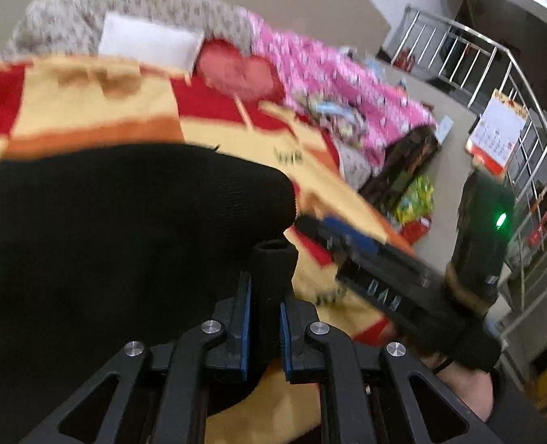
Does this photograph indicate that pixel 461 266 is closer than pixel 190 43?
Yes

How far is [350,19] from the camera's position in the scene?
145.4cm

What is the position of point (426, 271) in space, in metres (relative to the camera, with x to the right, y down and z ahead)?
(0.125, 0.040, 0.173)

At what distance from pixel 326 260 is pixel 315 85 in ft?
3.922

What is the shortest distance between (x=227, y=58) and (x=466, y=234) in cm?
107.6

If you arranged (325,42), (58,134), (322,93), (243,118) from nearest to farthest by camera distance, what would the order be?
(58,134)
(243,118)
(322,93)
(325,42)

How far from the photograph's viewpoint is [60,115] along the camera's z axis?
0.698 feet

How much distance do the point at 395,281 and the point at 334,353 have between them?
0.069 metres

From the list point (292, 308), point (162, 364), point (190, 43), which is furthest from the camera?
point (190, 43)

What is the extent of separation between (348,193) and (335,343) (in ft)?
1.162

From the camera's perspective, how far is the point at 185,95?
1.131 ft

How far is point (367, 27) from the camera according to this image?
1.587 meters

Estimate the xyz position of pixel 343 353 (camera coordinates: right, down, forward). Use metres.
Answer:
(0.021, 0.038, 0.064)

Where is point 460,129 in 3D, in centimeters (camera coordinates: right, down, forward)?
(146.4, -71.2, 144.8)

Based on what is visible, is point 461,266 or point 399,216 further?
point 399,216

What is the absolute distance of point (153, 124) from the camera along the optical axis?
0.278 meters

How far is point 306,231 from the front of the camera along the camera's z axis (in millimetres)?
186

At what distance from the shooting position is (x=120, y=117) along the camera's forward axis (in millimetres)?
260

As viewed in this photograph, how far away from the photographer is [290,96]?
1072 millimetres

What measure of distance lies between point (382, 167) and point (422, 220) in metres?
0.867

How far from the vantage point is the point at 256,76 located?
36.18 inches

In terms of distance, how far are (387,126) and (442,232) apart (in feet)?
3.866

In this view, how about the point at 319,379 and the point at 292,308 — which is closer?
the point at 319,379
